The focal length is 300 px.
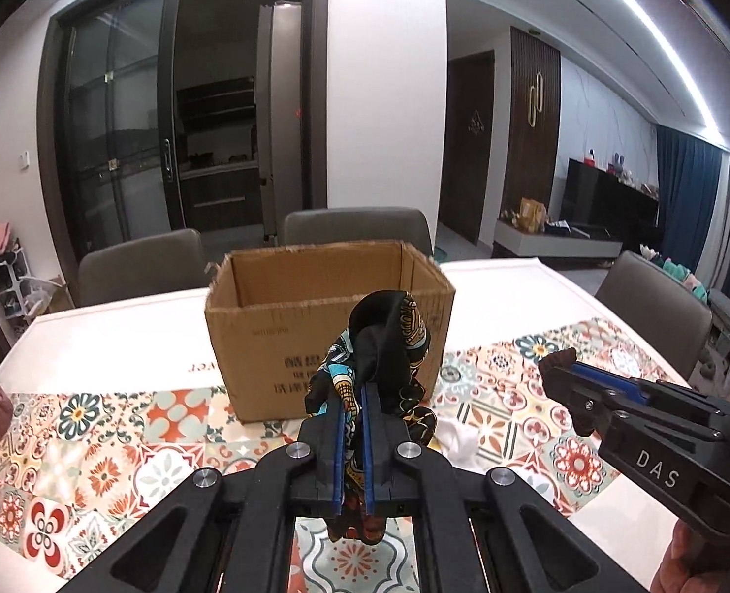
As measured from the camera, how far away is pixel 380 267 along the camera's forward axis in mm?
404

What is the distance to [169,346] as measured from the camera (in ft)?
1.363

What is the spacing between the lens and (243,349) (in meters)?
0.253

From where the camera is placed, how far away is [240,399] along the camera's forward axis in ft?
0.928

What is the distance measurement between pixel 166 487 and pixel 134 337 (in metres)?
0.322

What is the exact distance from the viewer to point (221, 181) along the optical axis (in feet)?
9.283

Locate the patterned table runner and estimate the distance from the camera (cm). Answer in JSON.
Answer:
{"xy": [110, 453], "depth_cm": 22.9}

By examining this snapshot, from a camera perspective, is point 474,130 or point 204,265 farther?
point 474,130

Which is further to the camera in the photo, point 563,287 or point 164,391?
point 563,287

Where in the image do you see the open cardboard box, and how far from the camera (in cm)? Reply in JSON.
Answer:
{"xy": [268, 345], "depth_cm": 25.7}

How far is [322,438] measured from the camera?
0.076 metres

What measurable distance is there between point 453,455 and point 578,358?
1.069 feet

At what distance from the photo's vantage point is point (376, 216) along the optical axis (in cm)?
72.7

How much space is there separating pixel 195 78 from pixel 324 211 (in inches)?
124.49

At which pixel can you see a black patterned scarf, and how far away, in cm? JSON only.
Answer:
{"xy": [381, 345], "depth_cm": 11.2}

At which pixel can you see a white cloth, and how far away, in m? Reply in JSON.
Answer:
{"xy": [460, 436], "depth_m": 0.261}

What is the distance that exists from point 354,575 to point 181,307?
53.6 centimetres

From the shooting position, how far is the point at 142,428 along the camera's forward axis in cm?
27.3

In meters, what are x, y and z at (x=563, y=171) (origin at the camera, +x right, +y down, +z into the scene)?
(2.058, -1.325, 2.442)

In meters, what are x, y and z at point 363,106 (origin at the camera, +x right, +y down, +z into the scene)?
(0.000, -0.868, 1.185)

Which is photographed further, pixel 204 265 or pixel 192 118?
pixel 192 118
